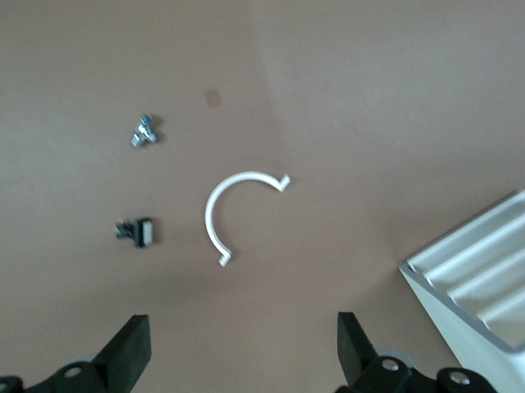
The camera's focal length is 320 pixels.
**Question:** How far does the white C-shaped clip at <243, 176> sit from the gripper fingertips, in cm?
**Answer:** 41.7 centimetres

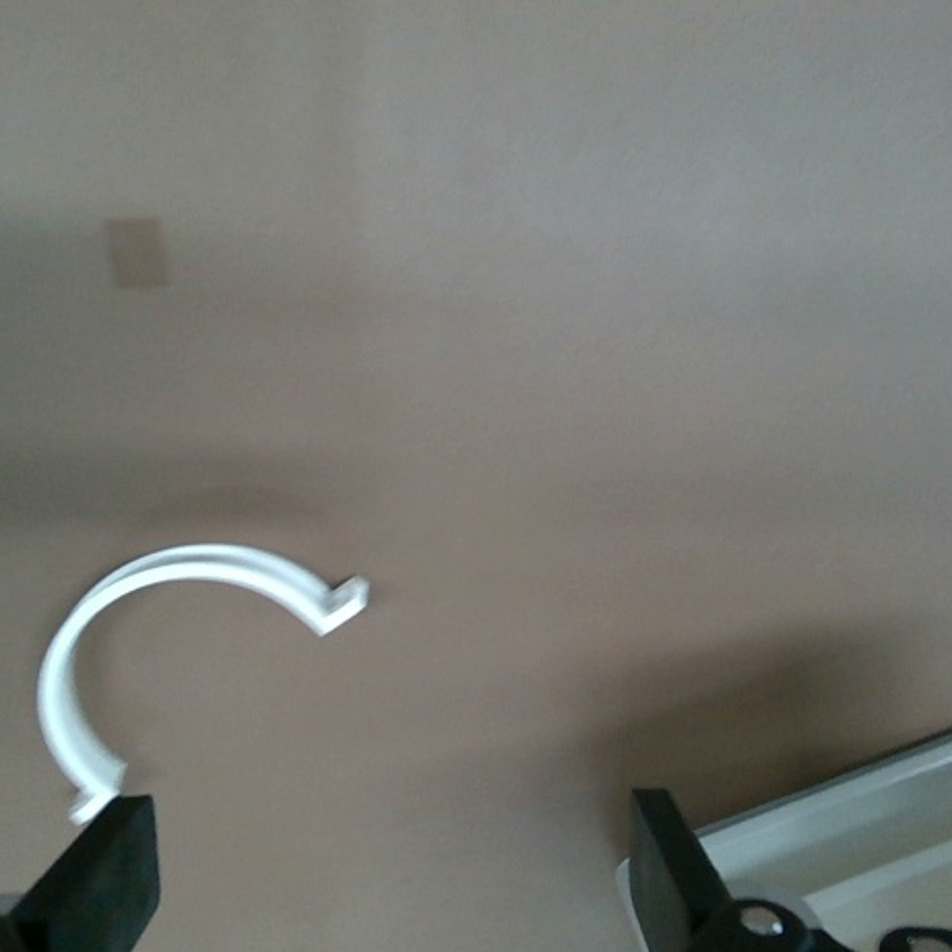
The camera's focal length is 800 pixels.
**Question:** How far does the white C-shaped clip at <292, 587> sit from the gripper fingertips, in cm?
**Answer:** 25.4 centimetres

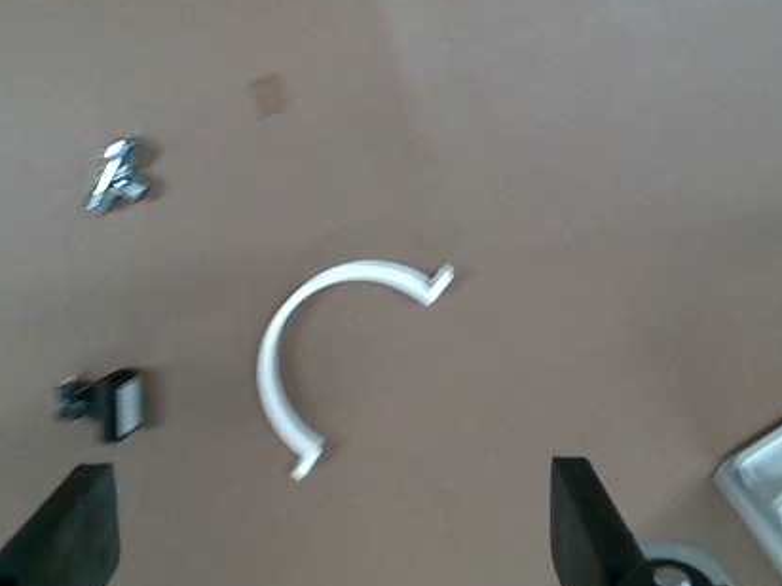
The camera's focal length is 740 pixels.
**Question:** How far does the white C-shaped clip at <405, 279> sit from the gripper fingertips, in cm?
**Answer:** 39.9 centimetres

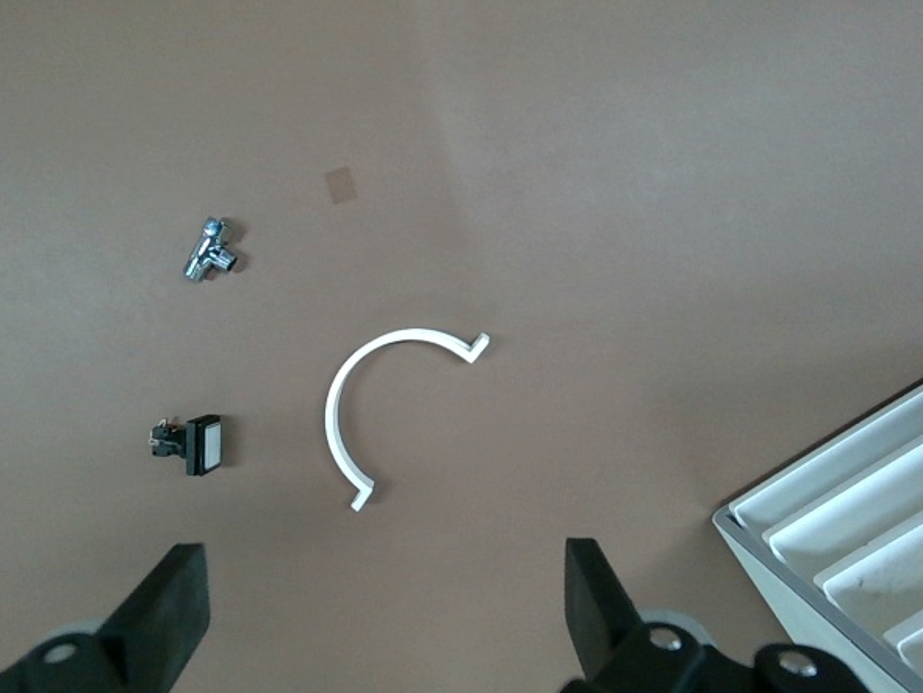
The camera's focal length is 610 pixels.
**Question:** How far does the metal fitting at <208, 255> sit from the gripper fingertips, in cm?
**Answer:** 44.4 centimetres

